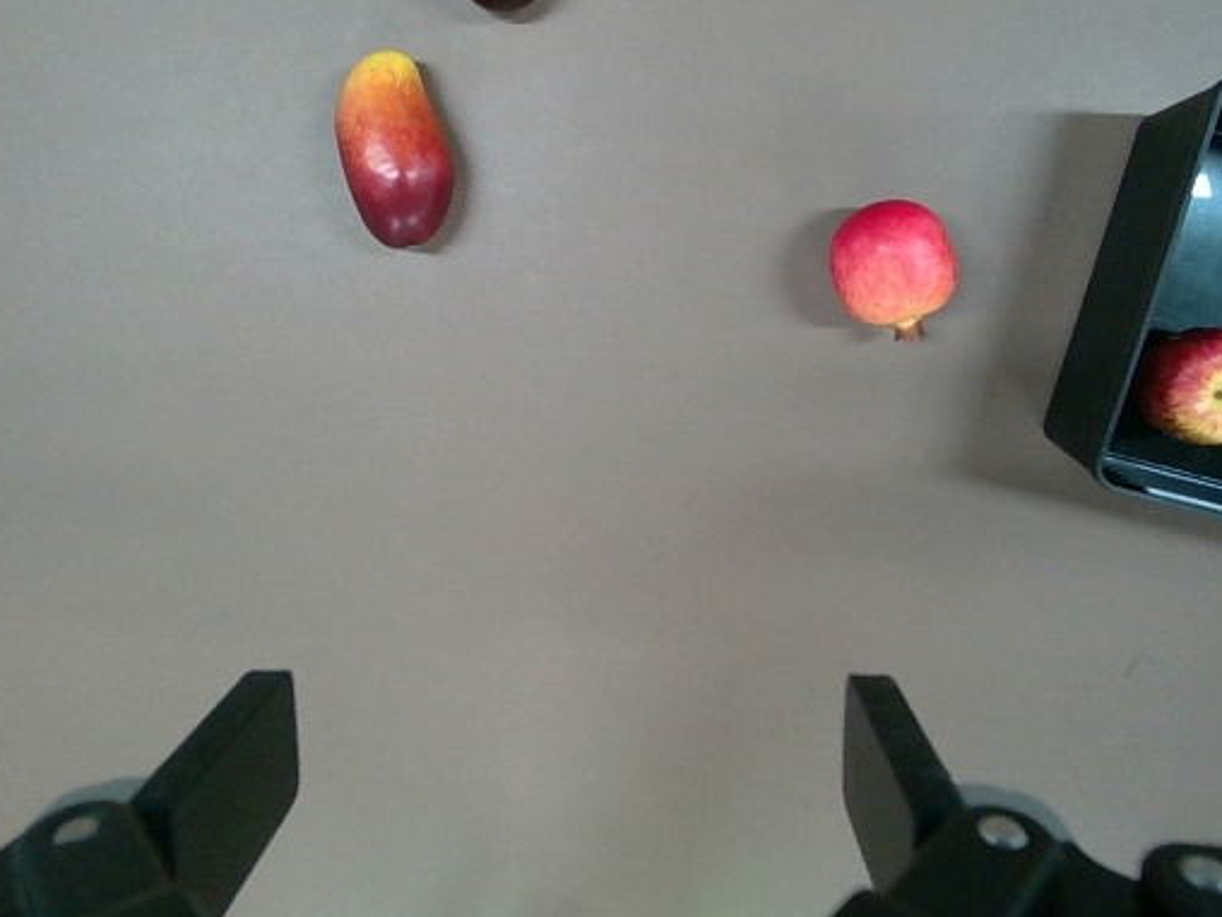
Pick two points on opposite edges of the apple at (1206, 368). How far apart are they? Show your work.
Physical span ~ 7.1 cm
Opposite edges: (1206, 328), (1206, 444)
Span in pixels = 444 - 328 = 116 px
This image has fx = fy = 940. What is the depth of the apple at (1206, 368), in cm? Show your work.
Distance = focal length * physical span / span in pixels = 940 * 7.1 / 116 = 57.5 cm
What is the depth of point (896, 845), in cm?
12.1
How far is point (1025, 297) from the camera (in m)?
0.623
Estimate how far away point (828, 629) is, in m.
0.658
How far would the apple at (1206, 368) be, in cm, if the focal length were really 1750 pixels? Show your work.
Distance = focal length * physical span / span in pixels = 1750 * 7.1 / 116 = 107.1 cm
